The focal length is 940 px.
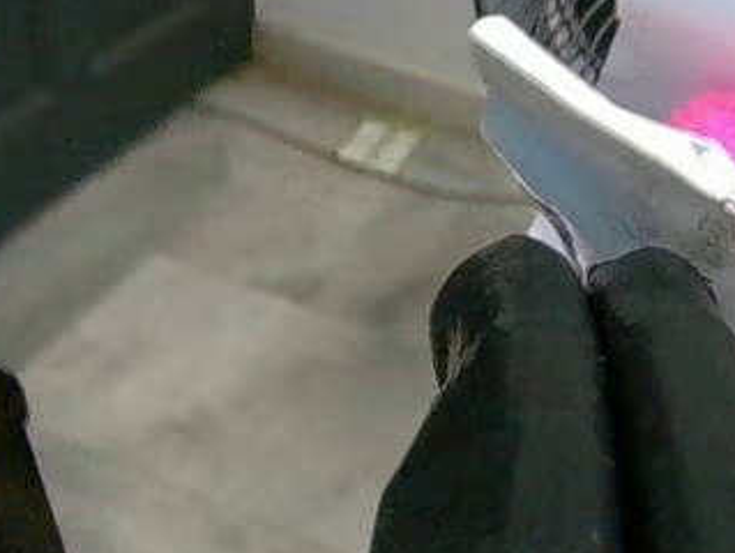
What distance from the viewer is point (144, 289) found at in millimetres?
1156

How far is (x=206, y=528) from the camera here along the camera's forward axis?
3.054 feet

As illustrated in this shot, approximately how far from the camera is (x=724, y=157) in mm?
100

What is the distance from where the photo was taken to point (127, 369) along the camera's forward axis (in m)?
1.065

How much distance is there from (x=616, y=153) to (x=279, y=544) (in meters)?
0.866

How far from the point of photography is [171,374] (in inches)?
41.75

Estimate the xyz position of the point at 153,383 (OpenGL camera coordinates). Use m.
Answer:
(-0.225, -0.114, -1.052)

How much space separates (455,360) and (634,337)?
0.015 meters

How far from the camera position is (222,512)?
94.2 cm

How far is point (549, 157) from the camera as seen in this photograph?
0.108 metres

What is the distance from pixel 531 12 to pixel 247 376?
2.272 feet

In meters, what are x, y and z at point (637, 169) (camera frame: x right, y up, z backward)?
(0.030, 0.012, -0.102)

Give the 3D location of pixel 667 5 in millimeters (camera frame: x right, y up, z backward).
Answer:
(36, 33, -110)

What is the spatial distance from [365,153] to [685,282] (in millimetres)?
1284

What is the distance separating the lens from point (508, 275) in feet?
0.289

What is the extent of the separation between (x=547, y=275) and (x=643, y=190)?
23mm

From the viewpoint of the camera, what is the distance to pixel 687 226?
10.2 cm
